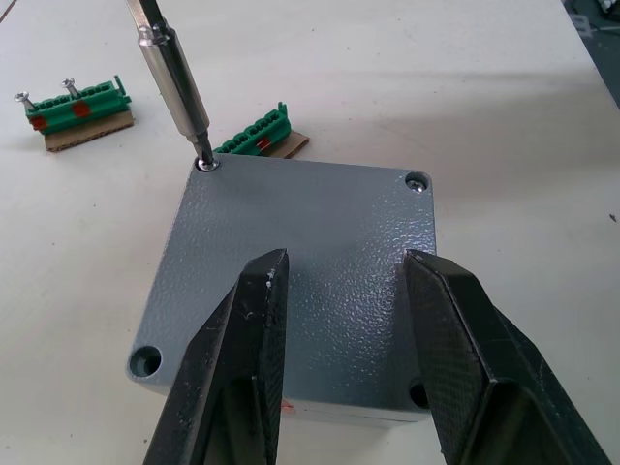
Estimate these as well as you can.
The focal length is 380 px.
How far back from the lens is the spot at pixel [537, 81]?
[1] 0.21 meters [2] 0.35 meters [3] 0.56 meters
[1] 0.21 meters
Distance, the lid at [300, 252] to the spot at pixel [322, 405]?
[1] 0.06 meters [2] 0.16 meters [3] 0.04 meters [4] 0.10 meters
[3] 0.04 meters
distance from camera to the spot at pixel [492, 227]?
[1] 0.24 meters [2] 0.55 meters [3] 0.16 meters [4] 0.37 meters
[3] 0.16 meters
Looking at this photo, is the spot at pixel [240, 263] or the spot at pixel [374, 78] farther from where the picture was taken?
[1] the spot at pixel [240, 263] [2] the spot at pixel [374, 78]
[2] the spot at pixel [374, 78]
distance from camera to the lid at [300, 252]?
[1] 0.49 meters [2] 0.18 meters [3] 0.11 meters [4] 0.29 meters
[3] 0.11 meters
